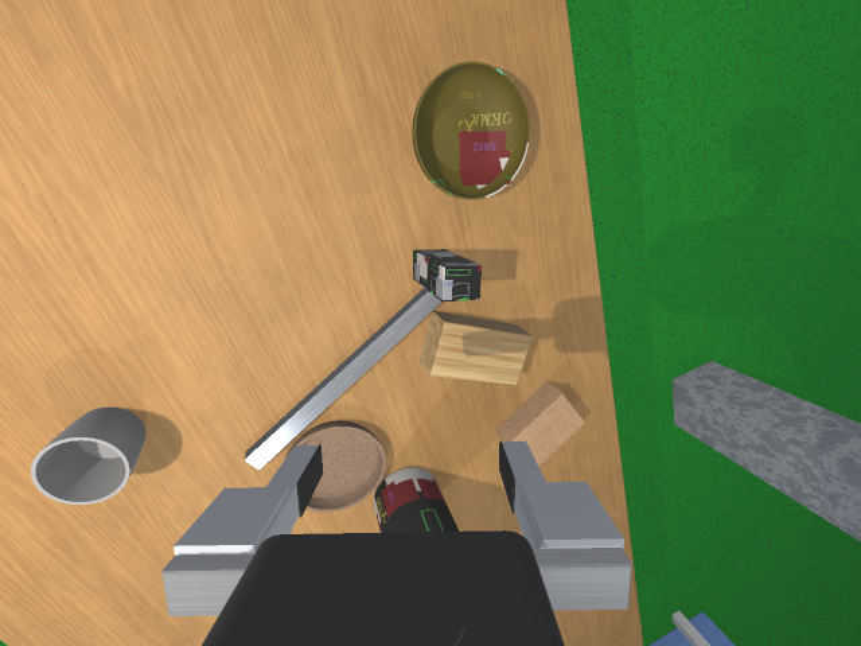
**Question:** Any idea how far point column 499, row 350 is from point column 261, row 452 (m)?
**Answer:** 0.219 m.

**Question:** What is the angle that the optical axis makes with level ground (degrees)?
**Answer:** 64 deg.

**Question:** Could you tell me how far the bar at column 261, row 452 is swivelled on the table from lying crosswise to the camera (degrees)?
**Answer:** 39 deg.

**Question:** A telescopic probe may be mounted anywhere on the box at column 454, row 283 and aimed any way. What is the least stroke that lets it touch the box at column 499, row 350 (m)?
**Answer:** 0.030 m.

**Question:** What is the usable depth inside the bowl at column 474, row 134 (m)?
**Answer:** 0.026 m.

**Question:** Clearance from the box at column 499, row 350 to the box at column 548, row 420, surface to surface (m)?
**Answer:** 0.051 m.

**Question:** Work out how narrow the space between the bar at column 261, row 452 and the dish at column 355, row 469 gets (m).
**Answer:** 0.005 m.

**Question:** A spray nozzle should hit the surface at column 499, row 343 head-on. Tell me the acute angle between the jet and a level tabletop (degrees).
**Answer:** 90 deg.

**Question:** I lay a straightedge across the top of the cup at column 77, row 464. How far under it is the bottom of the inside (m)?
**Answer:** 0.043 m.

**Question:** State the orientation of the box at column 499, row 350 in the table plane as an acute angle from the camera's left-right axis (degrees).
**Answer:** 15 deg.

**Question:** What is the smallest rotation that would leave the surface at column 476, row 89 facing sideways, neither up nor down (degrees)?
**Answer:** 52 deg.

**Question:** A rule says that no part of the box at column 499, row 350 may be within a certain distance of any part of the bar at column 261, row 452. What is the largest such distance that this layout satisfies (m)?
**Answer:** 0.005 m.

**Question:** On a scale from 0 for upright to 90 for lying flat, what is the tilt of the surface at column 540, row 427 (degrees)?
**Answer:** 89 deg.

